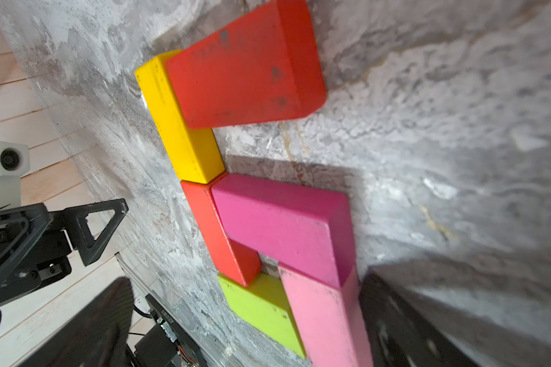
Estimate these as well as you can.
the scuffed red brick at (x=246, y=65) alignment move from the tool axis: 0.1cm left, then 7.6cm up
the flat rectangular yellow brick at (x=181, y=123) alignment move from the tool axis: 3.2cm left, then 4.7cm up
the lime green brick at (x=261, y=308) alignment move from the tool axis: 0.6cm right, then 4.9cm down
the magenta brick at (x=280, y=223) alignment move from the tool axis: 1.1cm right, then 2.2cm up
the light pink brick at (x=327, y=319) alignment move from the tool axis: 3.1cm right, then 1.4cm down
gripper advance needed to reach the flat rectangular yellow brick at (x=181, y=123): 4.6cm
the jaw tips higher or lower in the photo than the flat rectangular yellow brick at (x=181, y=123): lower
